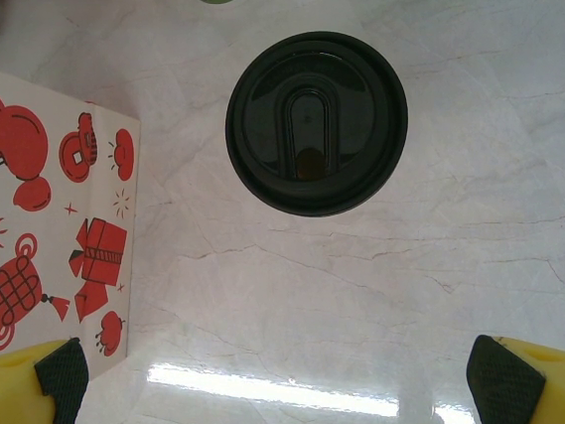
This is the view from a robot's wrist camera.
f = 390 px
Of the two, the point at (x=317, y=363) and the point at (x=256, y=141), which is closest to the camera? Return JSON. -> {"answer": "point at (x=256, y=141)"}
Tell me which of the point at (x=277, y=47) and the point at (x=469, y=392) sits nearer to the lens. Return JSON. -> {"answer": "point at (x=277, y=47)"}
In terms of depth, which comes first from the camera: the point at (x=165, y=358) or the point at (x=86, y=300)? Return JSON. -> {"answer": "point at (x=86, y=300)"}
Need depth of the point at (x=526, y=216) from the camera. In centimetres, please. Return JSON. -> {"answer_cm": 27}
